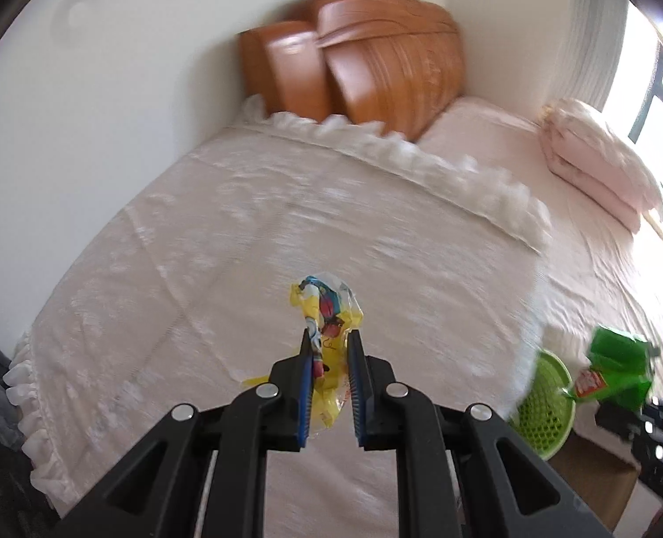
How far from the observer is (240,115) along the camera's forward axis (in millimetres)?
466

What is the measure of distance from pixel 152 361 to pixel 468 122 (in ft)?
4.655

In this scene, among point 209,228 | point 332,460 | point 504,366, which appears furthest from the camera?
point 209,228

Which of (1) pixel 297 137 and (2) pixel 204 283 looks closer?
(2) pixel 204 283

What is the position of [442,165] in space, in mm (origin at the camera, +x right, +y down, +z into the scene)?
(153, -144, 335)

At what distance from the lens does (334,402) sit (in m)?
0.106

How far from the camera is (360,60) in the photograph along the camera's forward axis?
50.3 centimetres

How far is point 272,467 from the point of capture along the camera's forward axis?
16.4 cm

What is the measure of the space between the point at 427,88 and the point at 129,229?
3.298ft

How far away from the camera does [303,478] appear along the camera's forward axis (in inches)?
6.25

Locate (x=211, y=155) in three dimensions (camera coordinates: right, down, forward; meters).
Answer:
(-0.206, -0.198, 0.407)

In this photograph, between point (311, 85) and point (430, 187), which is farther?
point (311, 85)

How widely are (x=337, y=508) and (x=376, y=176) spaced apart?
35.9 cm

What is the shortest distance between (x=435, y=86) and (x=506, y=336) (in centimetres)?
106.2

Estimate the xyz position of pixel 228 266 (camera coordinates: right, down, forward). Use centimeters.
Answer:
(-10.7, -0.3, 26.9)

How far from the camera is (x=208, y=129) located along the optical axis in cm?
43.9

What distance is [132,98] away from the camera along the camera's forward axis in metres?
0.283

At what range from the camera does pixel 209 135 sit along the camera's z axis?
1.467 ft

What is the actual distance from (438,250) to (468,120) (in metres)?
1.202

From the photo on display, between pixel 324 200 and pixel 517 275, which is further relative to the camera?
pixel 324 200

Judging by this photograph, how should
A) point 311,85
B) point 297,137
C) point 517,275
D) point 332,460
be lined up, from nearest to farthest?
point 332,460
point 517,275
point 297,137
point 311,85

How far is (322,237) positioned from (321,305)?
6.69 inches

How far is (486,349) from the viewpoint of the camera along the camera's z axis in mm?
206
